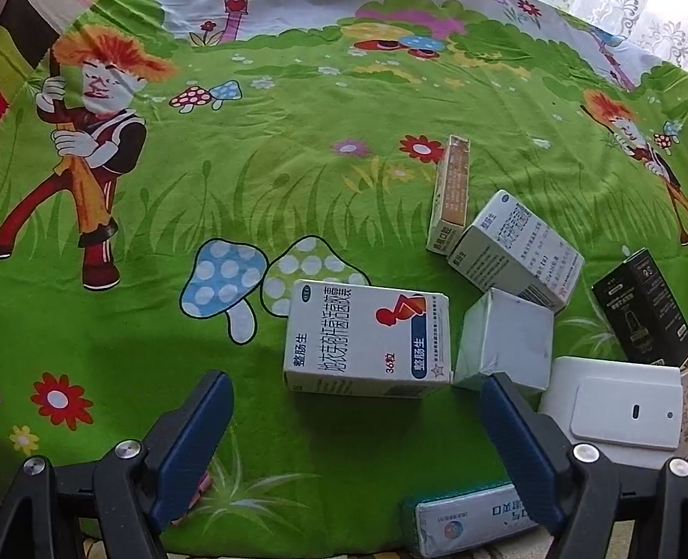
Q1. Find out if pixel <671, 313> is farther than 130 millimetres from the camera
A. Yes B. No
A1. A.

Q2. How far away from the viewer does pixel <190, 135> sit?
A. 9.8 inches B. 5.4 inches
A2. A.

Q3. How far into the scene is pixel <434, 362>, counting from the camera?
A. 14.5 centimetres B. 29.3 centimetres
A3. A.

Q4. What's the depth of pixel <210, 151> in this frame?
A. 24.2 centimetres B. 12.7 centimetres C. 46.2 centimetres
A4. A.

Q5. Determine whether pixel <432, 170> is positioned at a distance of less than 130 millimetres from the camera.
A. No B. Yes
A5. A.

